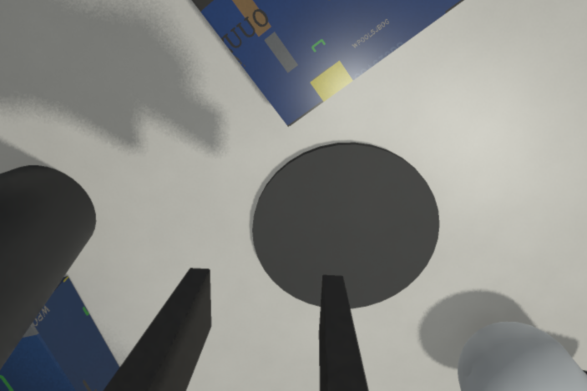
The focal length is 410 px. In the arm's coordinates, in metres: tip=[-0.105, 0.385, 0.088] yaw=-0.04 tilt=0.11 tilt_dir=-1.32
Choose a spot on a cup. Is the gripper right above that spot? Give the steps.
Cup: pixel (9, 262)
Where the gripper would land: (281, 182)
Gap right in the picture ~ -0.088 m
Gap up in the picture ~ -0.009 m
Picture right, in the arm's axes = (cos(yaw), sin(yaw)) = (cos(-0.04), sin(-0.04)) = (0.999, -0.040)
Picture up, in the arm's axes = (-sin(yaw), cos(yaw)) = (0.040, 0.999)
Move = gap right * picture right + gap up * picture up = -0.088 * (0.999, -0.040) + (-0.009) * (0.040, 0.999) = (-0.088, -0.005) m
Target = tip + move = (-0.105, 0.385) + (-0.088, -0.005) = (-0.193, 0.380) m
Length of the move = sqrt((-0.088)**2 + (-0.005)**2) = 0.088 m
Lined up (within 0.02 m)? 0.088 >= 0.02, so no
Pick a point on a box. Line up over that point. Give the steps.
Box: pixel (59, 349)
Where the gripper would land: (281, 182)
Gap right in the picture ~ -0.106 m
Gap up in the picture ~ -0.083 m
Picture right, in the arm's axes = (cos(yaw), sin(yaw)) = (cos(-0.04), sin(-0.04)) = (0.999, -0.040)
Picture up, in the arm's axes = (-sin(yaw), cos(yaw)) = (0.040, 0.999)
Move = gap right * picture right + gap up * picture up = -0.106 * (0.999, -0.040) + (-0.083) * (0.040, 0.999) = (-0.109, -0.079) m
Target = tip + move = (-0.105, 0.385) + (-0.109, -0.079) = (-0.214, 0.306) m
Length of the move = sqrt((-0.109)**2 + (-0.079)**2) = 0.135 m
Lined up already (within 0.02 m)? 0.135 >= 0.02, so no
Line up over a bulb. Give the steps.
Bulb: pixel (524, 363)
Where the gripper would land: (281, 182)
Gap right in the picture ~ 0.117 m
Gap up in the picture ~ -0.070 m
Picture right, in the arm's axes = (cos(yaw), sin(yaw)) = (cos(-0.04), sin(-0.04)) = (0.999, -0.040)
Picture up, in the arm's axes = (-sin(yaw), cos(yaw)) = (0.040, 0.999)
Move = gap right * picture right + gap up * picture up = 0.117 * (0.999, -0.040) + (-0.070) * (0.040, 0.999) = (0.114, -0.075) m
Target = tip + move = (-0.105, 0.385) + (0.114, -0.075) = (0.009, 0.310) m
Length of the move = sqrt(0.114**2 + (-0.075)**2) = 0.136 m
Lined up already (within 0.02 m)? 0.136 >= 0.02, so no
